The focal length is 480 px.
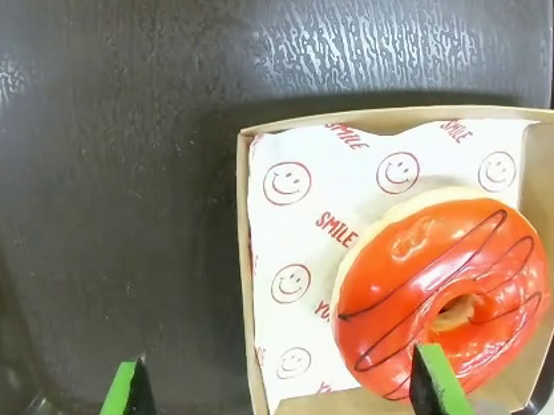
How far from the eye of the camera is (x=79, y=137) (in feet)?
0.575

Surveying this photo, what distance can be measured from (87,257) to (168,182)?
5.0cm

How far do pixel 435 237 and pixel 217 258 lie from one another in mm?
88

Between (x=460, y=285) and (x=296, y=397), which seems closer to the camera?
(x=460, y=285)

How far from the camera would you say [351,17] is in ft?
0.543

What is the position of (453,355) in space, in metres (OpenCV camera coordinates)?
(0.071, 0.059, 0.178)

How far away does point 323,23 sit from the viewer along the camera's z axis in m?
0.166

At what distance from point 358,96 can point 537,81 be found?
7.9 cm

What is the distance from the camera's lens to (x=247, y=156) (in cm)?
15.3

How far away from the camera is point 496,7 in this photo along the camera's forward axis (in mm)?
166

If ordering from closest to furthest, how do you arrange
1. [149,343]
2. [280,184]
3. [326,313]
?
[280,184], [326,313], [149,343]

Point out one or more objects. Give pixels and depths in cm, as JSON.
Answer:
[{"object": "glossy red donut", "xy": [440, 294], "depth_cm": 16.6}]

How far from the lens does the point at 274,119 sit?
0.178 metres

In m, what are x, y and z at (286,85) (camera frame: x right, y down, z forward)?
(0.003, -0.045, 0.173)

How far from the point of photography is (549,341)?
7.36 inches

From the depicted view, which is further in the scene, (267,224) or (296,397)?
(296,397)

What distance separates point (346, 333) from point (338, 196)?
0.171 ft

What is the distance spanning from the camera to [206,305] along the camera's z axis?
0.205 metres
